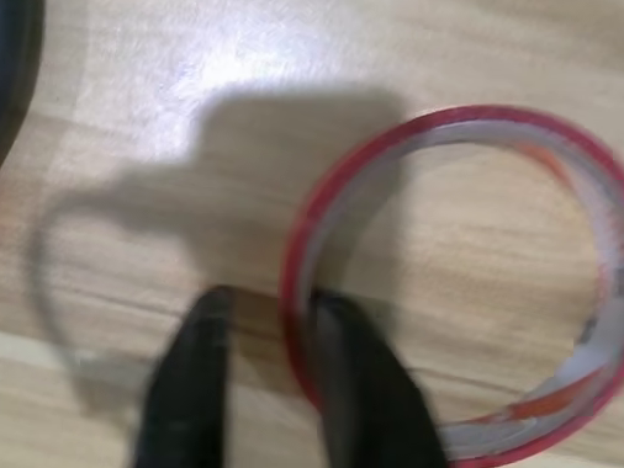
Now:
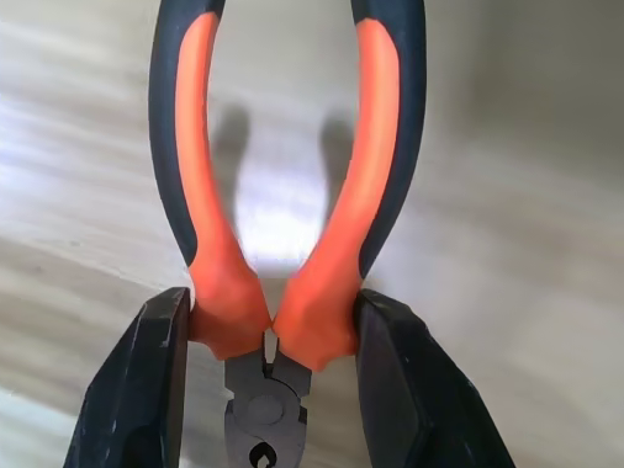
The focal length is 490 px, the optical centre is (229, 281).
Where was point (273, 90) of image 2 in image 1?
out of view
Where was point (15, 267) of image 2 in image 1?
out of view
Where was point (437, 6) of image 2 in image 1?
out of view
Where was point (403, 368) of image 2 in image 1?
on the gripper
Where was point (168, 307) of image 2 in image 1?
on the gripper
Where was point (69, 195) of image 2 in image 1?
out of view
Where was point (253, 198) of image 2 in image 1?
out of view
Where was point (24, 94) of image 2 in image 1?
out of view
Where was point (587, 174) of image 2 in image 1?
out of view
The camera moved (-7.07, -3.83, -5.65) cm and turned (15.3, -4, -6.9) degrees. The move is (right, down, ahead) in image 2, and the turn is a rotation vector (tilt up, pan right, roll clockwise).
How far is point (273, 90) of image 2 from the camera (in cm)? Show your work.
Same point in image 1: out of view, so can't triangulate
Depth by eye ≈ 19.0 cm
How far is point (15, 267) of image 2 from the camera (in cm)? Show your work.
Same point in image 1: out of view, so can't triangulate
Depth by eye ≈ 19.8 cm
